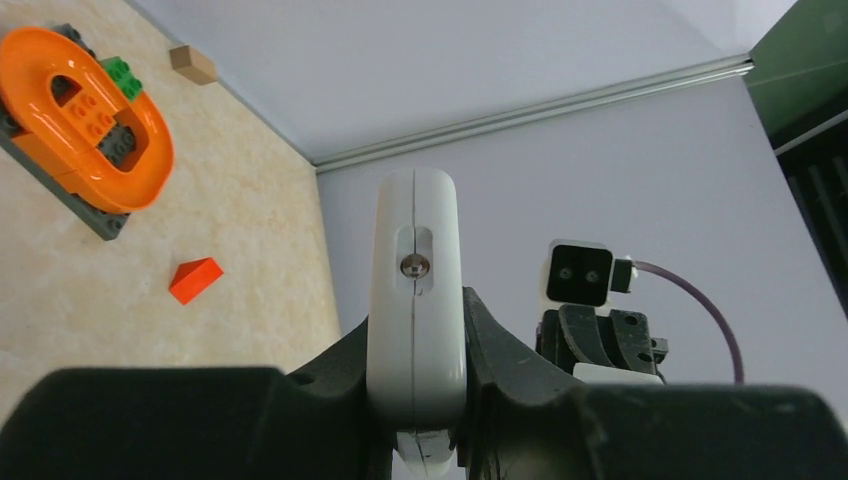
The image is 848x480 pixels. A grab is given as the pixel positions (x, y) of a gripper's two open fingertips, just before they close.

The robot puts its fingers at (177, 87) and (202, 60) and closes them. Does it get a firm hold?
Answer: No

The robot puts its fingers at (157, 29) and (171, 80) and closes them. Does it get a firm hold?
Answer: No

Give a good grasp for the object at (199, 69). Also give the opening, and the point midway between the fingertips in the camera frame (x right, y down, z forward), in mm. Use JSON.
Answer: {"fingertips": [[173, 38], [204, 95]], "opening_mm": 68, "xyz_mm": [-290, -207, 514]}

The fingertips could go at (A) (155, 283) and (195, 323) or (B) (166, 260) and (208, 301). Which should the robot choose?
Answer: B

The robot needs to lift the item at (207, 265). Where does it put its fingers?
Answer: [[176, 262], [202, 294]]

